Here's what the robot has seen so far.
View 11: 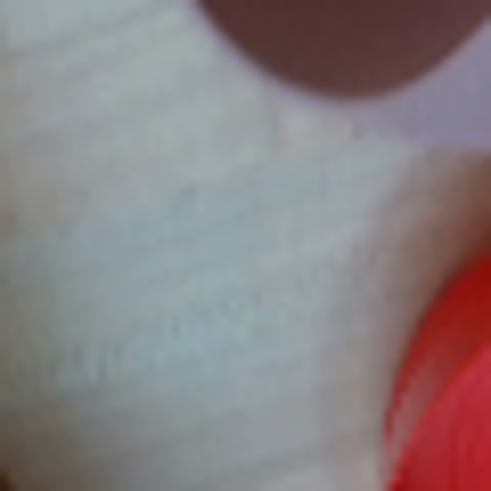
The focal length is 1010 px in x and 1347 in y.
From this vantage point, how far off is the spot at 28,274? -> 266 millimeters.
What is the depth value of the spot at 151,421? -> 281 millimeters.
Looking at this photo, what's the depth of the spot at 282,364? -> 276 millimeters.
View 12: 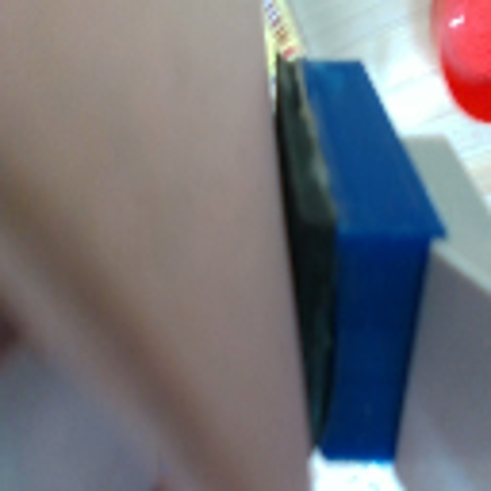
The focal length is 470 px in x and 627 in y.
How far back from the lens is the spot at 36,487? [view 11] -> 286 millimeters.
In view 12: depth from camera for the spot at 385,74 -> 424 millimeters.
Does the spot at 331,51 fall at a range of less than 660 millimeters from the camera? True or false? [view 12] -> True.
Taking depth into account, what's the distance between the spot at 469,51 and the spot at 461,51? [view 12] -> 7 millimeters.
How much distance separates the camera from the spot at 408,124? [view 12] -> 440 millimeters.
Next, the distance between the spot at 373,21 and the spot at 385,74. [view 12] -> 37 millimeters.
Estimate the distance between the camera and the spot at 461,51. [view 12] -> 421 millimeters.
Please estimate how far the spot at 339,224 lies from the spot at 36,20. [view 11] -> 85 millimeters.
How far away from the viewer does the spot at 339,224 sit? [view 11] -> 264 millimeters.
